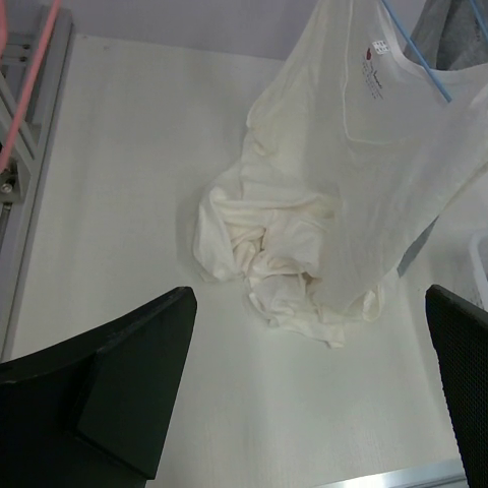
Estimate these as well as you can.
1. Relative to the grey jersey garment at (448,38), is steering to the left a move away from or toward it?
away from
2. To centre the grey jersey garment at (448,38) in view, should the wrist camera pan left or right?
right
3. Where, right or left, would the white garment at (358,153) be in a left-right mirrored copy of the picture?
left
